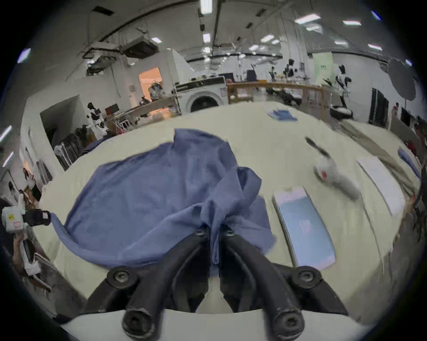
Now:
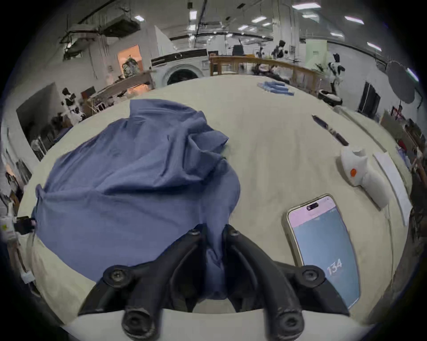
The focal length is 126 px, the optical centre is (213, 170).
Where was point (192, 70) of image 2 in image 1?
[212, 97]
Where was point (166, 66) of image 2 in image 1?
[189, 93]
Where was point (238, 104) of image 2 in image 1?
[251, 133]
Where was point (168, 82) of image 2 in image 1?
[192, 108]
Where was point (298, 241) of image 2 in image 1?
[279, 206]
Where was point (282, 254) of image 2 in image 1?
[271, 213]
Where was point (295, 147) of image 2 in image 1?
[285, 161]
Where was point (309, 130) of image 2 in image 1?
[299, 149]
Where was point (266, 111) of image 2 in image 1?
[270, 137]
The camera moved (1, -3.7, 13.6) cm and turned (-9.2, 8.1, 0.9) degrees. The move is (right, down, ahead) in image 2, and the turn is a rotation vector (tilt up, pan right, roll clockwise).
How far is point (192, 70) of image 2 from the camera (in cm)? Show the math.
Same point in image 1: (212, 97)
Lens distortion: too large to triangulate
Depth by eye ≈ 103.3 cm
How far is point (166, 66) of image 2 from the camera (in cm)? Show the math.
Same point in image 1: (189, 93)
Lens distortion: too large to triangulate
Depth by eye ≈ 93.6 cm
